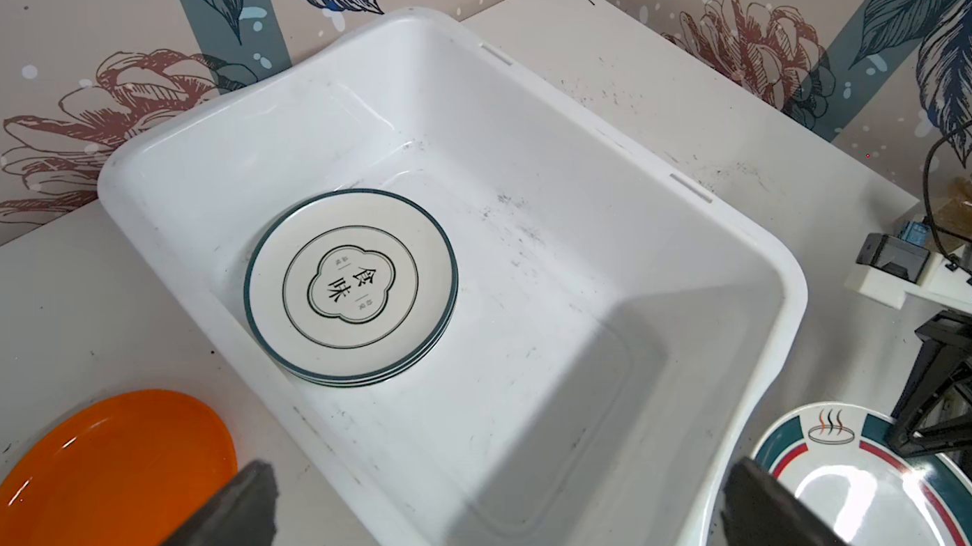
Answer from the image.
Input: Relative to the gripper's fingertips, which is farther away, the top white plate at (350,278) or the white plastic bin at (526,466)?
Output: top white plate
Input: To bring the orange plate at (127,469) over to the top white plate at (350,278), does the robot need to move it down or up in the image?
Output: up
Input: Which direction, right or left, would a robot push the white plastic bin at (526,466) to get it to the orange plate at (127,469)?
Output: left
